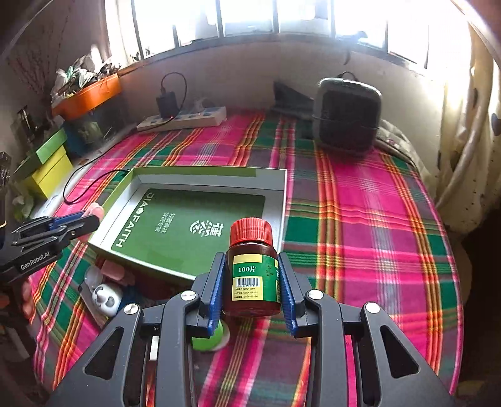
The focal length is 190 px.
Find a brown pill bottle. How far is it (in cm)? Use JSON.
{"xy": [251, 283], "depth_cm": 9.1}
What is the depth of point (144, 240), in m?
0.213
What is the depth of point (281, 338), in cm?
13.7
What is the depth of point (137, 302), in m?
0.151
